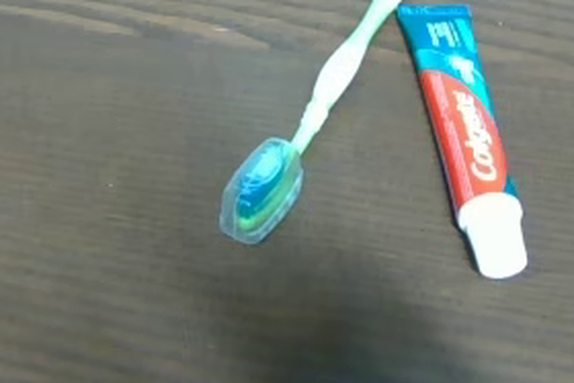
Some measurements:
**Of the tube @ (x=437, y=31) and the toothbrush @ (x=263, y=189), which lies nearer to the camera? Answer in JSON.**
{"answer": "toothbrush"}

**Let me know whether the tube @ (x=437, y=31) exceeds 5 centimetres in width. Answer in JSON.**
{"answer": false}

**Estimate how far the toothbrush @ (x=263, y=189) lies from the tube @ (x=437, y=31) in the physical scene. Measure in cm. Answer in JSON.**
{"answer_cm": 12.3}

